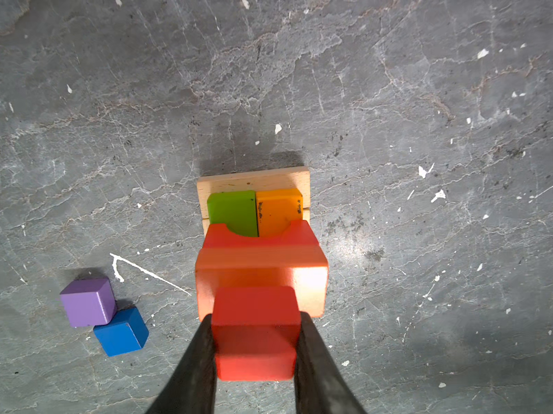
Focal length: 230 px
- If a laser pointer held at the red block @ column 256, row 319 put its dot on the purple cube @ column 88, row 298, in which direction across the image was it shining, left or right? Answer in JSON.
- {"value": "left"}
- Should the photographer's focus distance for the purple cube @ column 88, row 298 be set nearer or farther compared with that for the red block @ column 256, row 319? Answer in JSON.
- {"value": "farther"}
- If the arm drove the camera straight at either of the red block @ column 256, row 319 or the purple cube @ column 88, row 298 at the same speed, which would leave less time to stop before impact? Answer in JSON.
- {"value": "the red block"}
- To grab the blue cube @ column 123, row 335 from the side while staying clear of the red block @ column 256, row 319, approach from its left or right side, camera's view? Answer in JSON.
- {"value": "left"}
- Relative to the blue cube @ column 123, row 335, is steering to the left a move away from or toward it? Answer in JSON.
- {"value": "toward"}
